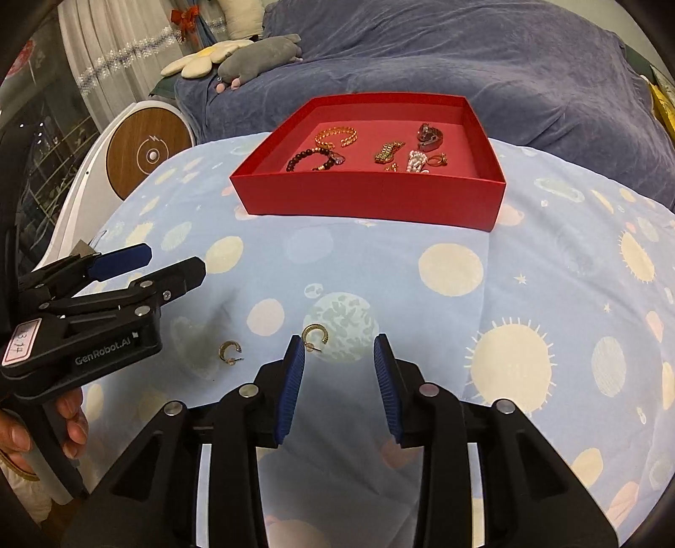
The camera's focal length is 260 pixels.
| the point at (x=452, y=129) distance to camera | 0.31 m |
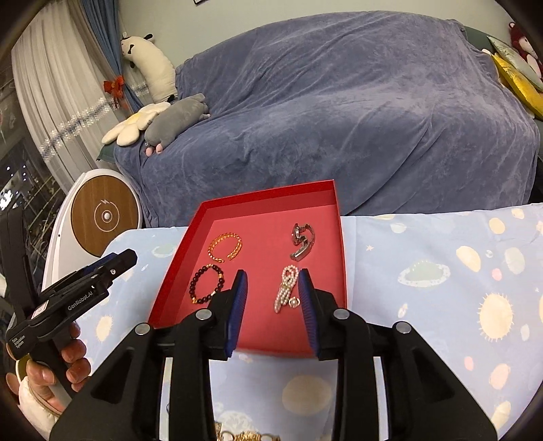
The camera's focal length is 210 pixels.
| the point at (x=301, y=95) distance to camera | 0.85 m |
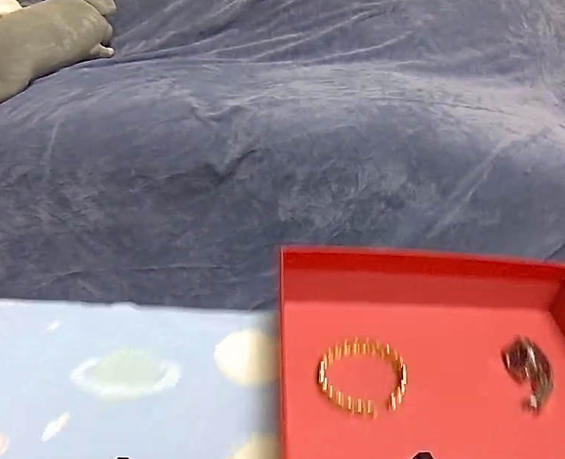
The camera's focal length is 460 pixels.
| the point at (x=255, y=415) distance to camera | 0.26 m |
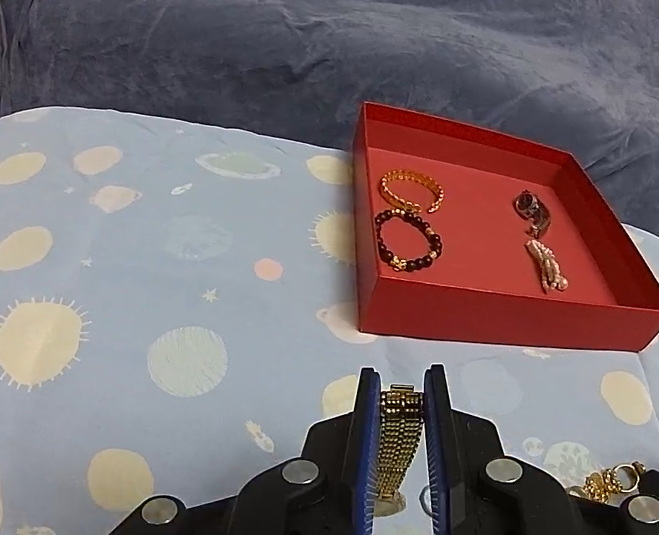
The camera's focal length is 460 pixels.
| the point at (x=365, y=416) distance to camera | 0.09 m |
